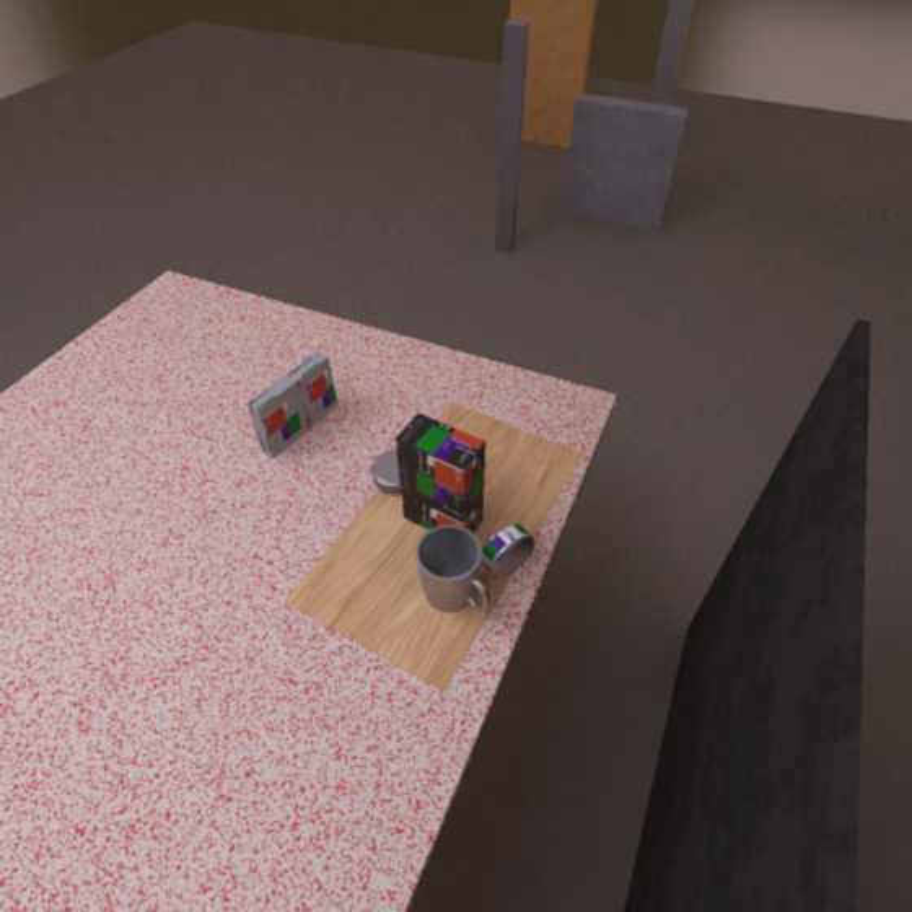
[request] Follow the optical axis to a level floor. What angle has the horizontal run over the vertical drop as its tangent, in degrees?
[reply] 42°
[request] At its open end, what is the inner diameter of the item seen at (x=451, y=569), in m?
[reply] 0.084 metres
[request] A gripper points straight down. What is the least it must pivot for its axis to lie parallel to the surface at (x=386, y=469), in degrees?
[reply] 89°
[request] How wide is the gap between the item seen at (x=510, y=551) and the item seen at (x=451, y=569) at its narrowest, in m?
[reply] 0.010 metres
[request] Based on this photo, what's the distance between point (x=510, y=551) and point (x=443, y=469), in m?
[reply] 0.156 metres
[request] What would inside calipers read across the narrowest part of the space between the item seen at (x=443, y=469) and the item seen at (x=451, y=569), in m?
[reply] 0.033 metres
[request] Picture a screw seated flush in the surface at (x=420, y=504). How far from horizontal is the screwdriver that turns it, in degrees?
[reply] 0°
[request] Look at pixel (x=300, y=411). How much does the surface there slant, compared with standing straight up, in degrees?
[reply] 0°
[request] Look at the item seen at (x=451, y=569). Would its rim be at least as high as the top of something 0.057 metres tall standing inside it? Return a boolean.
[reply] true
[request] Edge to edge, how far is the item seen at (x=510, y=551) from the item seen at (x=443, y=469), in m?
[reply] 0.049 metres
